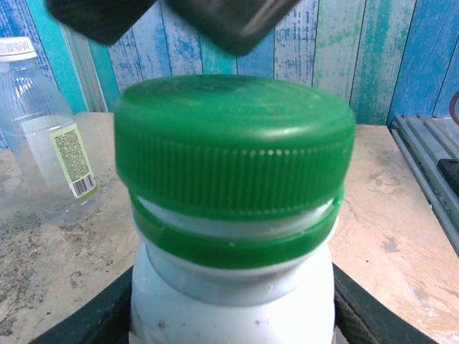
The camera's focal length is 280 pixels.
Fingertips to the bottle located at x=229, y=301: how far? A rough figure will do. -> I'd put it at 0.04 m.
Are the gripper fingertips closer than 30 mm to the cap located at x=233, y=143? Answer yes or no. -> no
